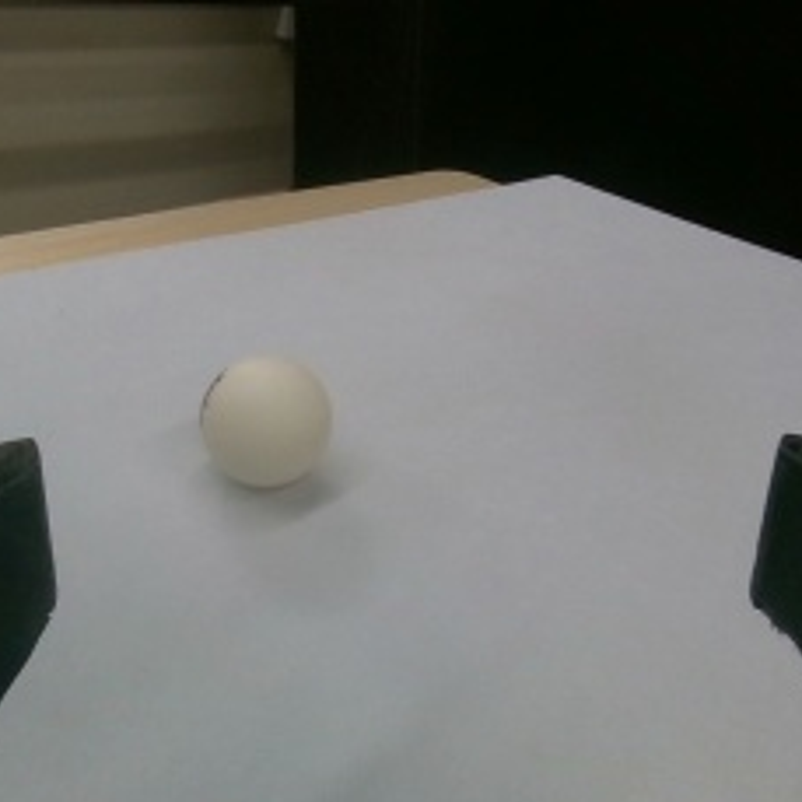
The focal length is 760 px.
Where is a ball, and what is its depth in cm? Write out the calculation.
Position in the image: (264, 422)
Endpoints: (266, 358), (266, 488)
Size in the image = 488 - 358 = 130 px
Actual size ≈ 3.8 cm
Distance = focal length × actual size / size in the image = 760 × 3.8 / 130 = 22.2 cm
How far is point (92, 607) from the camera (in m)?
0.193
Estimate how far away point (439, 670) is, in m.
0.187
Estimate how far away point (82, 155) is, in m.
1.484
